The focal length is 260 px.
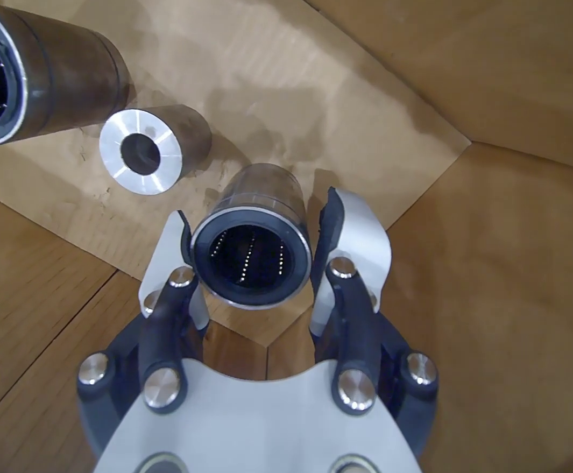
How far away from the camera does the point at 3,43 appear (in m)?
0.07

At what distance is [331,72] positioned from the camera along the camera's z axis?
12.9 centimetres

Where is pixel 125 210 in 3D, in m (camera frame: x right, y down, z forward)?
(-0.114, -0.018, 0.171)

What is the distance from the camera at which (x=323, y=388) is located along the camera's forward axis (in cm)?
6.2

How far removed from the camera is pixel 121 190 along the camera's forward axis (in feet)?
0.54

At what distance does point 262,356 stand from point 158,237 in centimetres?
13.0

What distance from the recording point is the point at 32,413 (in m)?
0.11

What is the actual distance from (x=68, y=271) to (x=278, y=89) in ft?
0.61

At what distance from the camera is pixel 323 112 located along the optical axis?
0.14 metres

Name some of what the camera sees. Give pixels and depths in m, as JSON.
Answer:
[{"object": "bearing", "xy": [249, 260], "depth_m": 0.117}]

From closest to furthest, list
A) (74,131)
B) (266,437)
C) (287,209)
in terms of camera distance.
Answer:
(266,437) → (287,209) → (74,131)

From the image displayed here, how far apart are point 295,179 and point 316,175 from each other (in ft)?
0.05

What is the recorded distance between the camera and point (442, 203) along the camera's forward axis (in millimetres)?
145

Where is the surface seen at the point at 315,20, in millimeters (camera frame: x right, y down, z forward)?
(14, -108, 117)

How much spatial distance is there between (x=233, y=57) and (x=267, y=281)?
117mm

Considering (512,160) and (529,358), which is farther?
(512,160)

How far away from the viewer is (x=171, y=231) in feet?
0.33
